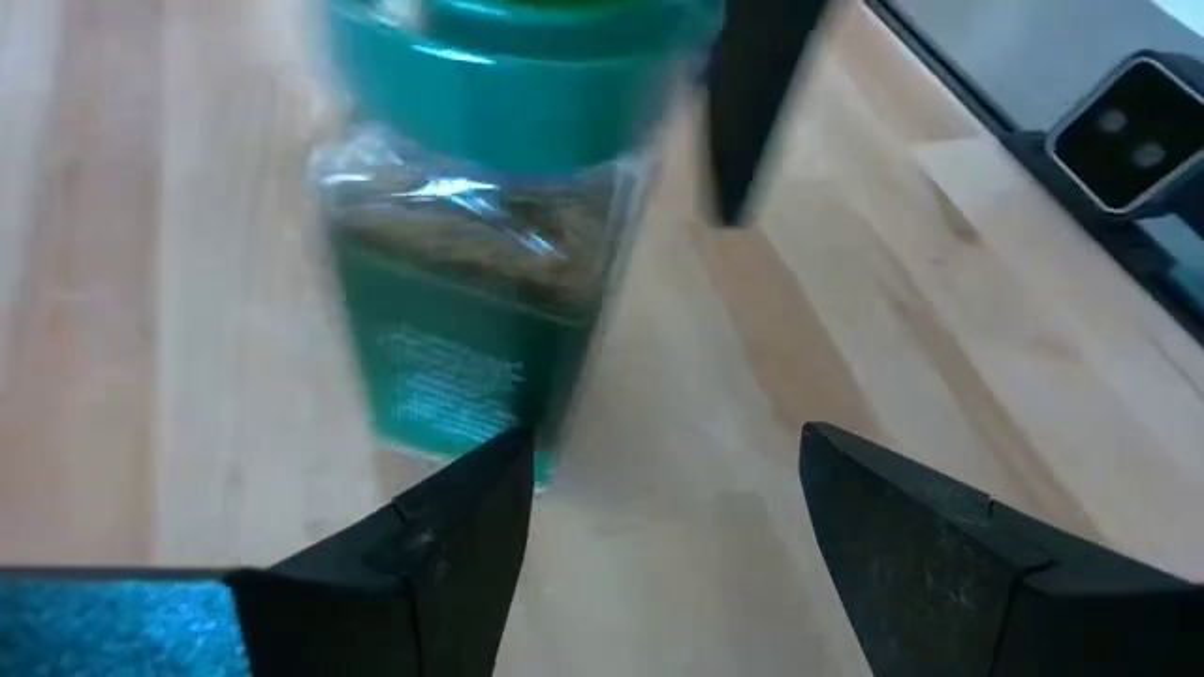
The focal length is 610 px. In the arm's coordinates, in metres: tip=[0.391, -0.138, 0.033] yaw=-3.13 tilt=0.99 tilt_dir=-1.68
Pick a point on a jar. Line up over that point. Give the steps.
Jar: at (499, 245)
Where the gripper would land: (620, 527)
Error right in the image ≈ -0.032 m
Error up in the image ≈ 0.019 m
Image right, in the arm's axes = (cos(yaw), sin(yaw)) = (cos(-3.13), sin(-3.13)) = (-1.000, -0.012)
Image up, in the arm's axes = (-sin(yaw), cos(yaw)) = (0.012, -1.000)
Move = error right * image right + error up * image up = -0.032 * (-1.000, -0.012) + 0.019 * (0.012, -1.000) = (0.032, -0.019) m
New position = tip + move = (0.391, -0.138) + (0.032, -0.019) = (0.423, -0.157) m
Distance to move = sqrt(0.032^2 + (-0.019)^2) = 0.037 m
Lined up before moving (within 0.02 m)? 0.037 >= 0.02, so no
